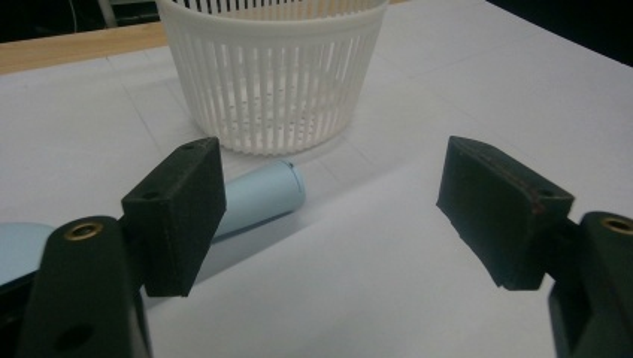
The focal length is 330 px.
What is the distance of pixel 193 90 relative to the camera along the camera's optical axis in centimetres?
20.0

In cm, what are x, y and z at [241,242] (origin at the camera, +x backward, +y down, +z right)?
(-17.9, 3.5, -4.2)

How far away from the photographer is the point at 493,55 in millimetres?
377

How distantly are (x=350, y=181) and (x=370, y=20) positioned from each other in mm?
99

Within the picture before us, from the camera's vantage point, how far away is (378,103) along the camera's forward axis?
28.1 cm

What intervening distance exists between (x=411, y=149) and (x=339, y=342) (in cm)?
15.1

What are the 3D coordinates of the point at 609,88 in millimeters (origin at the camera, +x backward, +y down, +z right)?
(-359, -101, 327)

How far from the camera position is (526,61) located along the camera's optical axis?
378mm

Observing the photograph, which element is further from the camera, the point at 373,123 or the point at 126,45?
the point at 126,45

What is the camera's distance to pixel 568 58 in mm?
400

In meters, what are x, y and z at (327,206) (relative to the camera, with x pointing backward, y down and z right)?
(-0.203, 0.017, 0.007)

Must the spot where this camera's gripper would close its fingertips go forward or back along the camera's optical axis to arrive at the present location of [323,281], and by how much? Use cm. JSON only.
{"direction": "forward", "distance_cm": 6.2}

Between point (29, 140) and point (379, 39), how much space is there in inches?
12.98

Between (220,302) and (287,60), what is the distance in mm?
127

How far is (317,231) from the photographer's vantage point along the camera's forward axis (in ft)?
0.62

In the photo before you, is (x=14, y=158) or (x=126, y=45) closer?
(x=14, y=158)

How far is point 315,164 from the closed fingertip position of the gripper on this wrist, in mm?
118

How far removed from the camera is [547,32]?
44.9 centimetres

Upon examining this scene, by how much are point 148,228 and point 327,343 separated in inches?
4.35

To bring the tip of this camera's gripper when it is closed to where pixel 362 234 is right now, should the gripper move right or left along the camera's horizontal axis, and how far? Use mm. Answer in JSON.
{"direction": "right", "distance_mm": 22}

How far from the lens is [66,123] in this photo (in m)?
0.22

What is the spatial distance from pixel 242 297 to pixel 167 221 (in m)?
0.10

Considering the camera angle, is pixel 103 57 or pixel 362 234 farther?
pixel 103 57

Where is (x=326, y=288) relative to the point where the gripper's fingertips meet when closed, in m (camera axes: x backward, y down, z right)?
(-0.060, 0.061, 0.000)

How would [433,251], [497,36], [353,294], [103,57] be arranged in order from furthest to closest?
[497,36], [103,57], [433,251], [353,294]

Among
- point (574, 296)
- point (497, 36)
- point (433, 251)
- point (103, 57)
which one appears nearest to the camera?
point (574, 296)

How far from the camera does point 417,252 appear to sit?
188 millimetres
